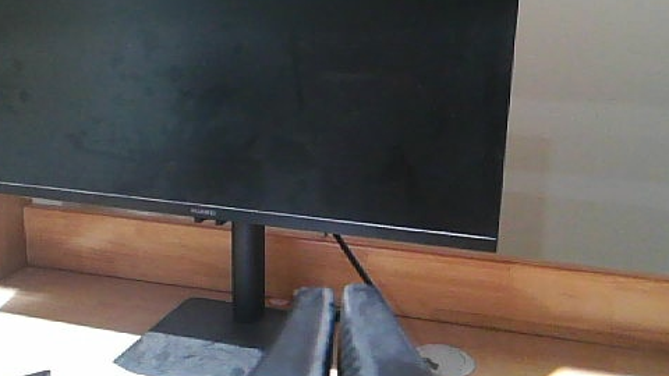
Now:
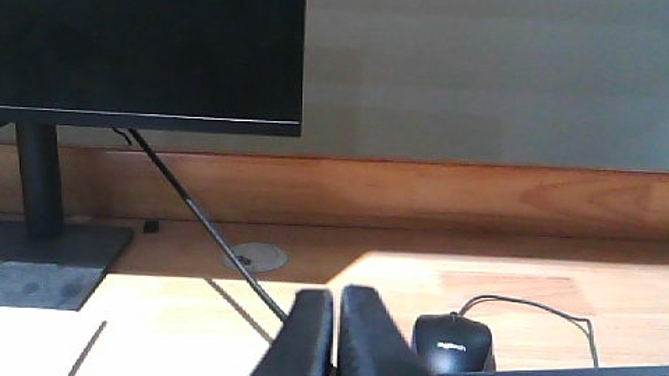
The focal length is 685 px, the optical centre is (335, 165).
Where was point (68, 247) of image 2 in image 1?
[269, 333]
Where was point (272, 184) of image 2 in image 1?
[460, 284]
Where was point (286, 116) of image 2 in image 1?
[483, 231]
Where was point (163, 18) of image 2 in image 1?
[371, 135]
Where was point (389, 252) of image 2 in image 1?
[584, 371]
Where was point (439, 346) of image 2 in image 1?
out of view
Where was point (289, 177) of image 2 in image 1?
[477, 279]
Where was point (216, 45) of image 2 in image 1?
[419, 160]
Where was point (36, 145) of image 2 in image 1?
[249, 238]
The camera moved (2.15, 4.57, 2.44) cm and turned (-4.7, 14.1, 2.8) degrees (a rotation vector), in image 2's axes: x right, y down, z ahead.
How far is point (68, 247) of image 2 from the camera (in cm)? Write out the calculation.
Match in image 1: (269, 333)
Lens distortion: small
Corrected for the turn = (269, 333) rotated by (4.7, -14.1, -2.8) degrees = (101, 289)
Parallax in y = 289 - 247 = 42 px
Pixels from centre = 289 - 165 = 124 px
Depth = (focal length * move down - pixels from centre * move ahead) / parallax = (685 * 4.57 - 124 * 2.44) / 42 = (3130.45 - 302.56) / 42 = 2827.89 / 42 = 67.3 cm
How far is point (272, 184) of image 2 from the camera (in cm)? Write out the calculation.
Match in image 1: (460, 284)
Lens distortion: small
Corrected for the turn = (460, 284) rotated by (4.7, -14.1, -2.8) degrees = (294, 223)
Parallax in y = 223 - 184 = 39 px
Pixels from centre = 223 - 165 = 58 px
Depth = (focal length * move down - pixels from centre * move ahead) / parallax = (685 * 4.57 - 58 * 2.44) / 39 = (3130.45 - 141.52) / 39 = 2988.93 / 39 = 76.6 cm
